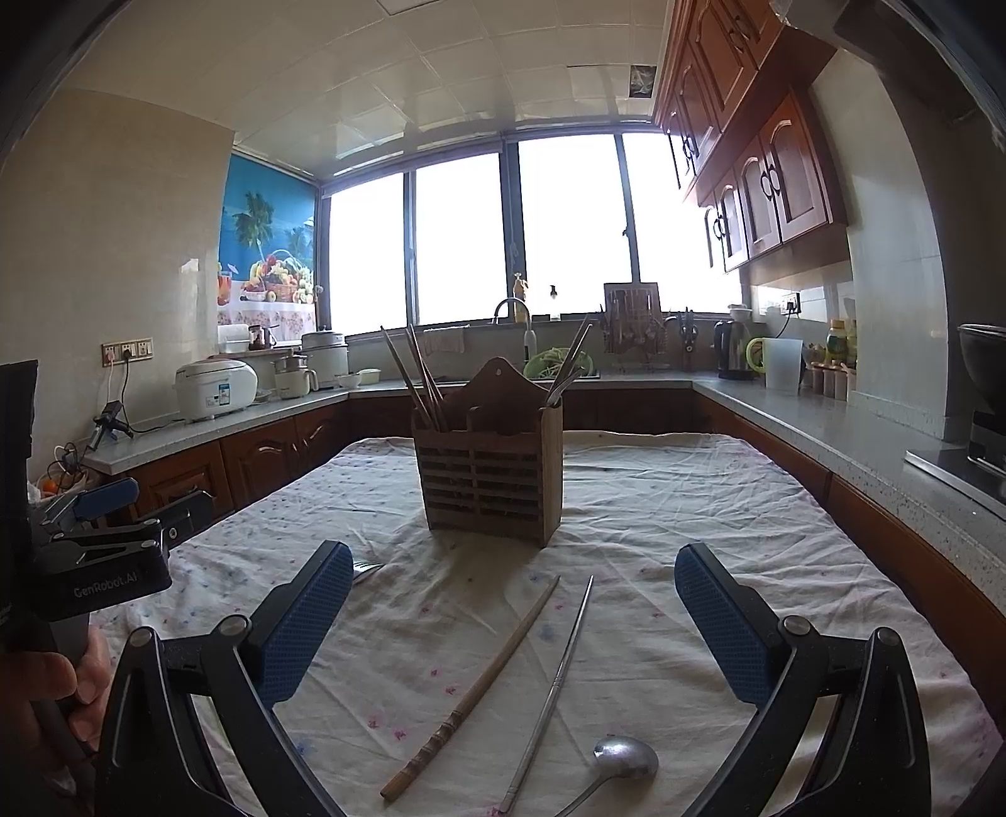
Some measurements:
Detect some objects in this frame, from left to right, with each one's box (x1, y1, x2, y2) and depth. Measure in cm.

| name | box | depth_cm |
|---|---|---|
| white rice cooker | [174, 358, 258, 420] | 108.7 |
| white rice cooker | [301, 330, 349, 389] | 181.6 |
| silver fork | [352, 560, 385, 586] | 32.6 |
| wooden utensil holder | [413, 402, 563, 547] | 38.7 |
| silver faucet | [492, 297, 538, 363] | 181.6 |
| black electric kettle | [714, 319, 755, 380] | 127.5 |
| clear plastic pitcher | [746, 338, 803, 395] | 90.3 |

